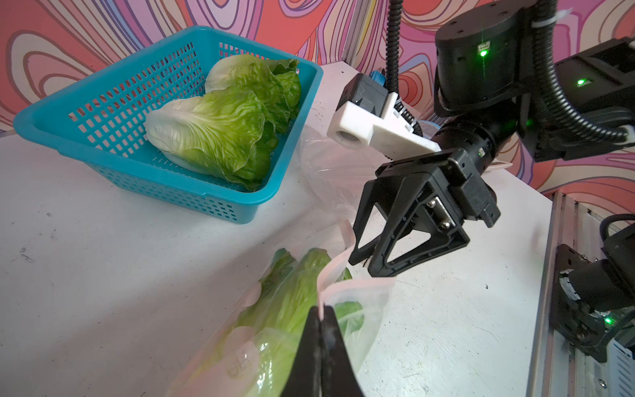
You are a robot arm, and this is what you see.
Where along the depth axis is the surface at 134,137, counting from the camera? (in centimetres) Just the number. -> 32.8
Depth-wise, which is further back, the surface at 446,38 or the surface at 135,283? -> surface at 135,283
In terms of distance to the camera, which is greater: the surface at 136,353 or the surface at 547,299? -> surface at 547,299
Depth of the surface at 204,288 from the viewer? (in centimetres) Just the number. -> 25.8
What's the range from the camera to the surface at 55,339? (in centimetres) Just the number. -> 20.5
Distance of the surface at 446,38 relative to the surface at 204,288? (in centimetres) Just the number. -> 33.1
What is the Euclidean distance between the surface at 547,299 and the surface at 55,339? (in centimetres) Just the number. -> 64.2
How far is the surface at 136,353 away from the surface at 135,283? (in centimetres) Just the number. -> 6.7
